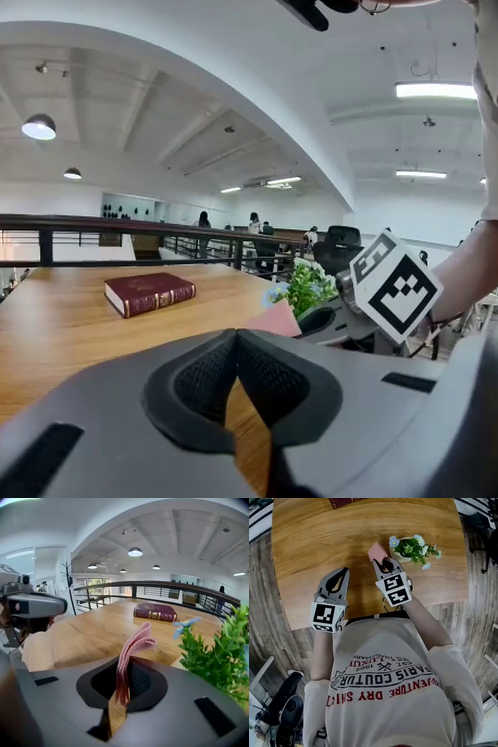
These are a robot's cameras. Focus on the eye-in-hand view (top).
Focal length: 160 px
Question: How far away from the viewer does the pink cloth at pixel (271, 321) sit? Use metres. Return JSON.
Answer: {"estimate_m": 0.203}

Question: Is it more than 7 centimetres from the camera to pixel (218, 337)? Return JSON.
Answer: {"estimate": true}

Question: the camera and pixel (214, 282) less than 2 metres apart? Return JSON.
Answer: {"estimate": true}

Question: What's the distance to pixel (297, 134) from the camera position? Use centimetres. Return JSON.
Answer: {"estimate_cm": 168.5}

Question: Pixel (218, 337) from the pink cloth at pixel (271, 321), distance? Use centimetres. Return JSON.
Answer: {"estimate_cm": 12.7}

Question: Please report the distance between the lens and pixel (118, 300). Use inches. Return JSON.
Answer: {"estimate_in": 11.5}

